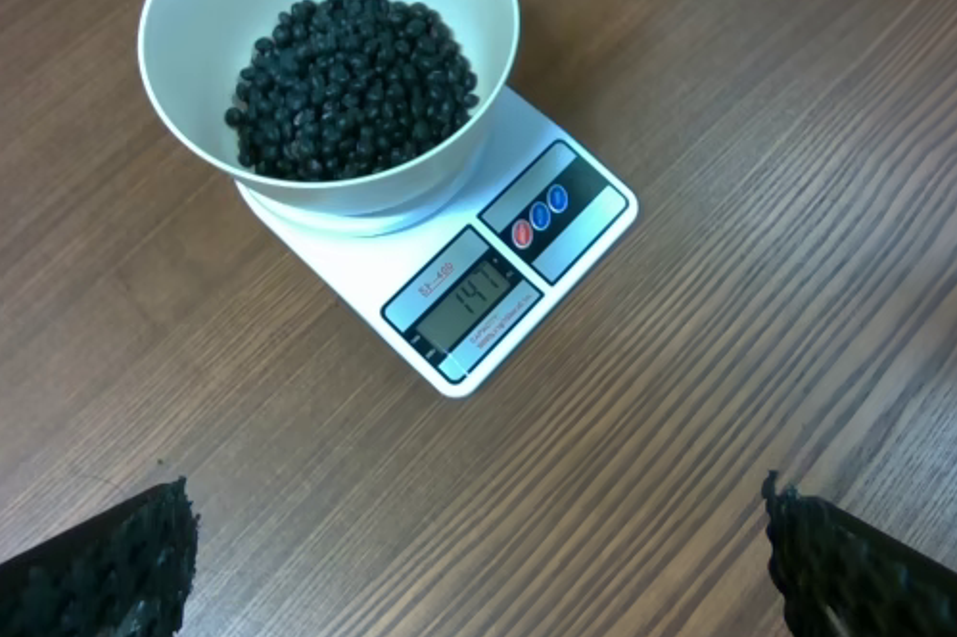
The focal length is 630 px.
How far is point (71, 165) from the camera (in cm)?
36.5
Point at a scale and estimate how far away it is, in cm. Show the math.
Location: (453, 269)
Edge pixels: (346, 299), (531, 108)
Apparent span = √((531 − 346)² + (299 − 108)²) = 266 px
True span ≈ 14.9 cm
Distance from the camera = focal length × true span / apparent span = 630 × 14.9 / 266 = 35.3 cm
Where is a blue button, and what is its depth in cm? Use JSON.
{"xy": [539, 213], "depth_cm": 33.7}
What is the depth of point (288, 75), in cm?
32.0
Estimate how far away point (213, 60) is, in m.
0.312
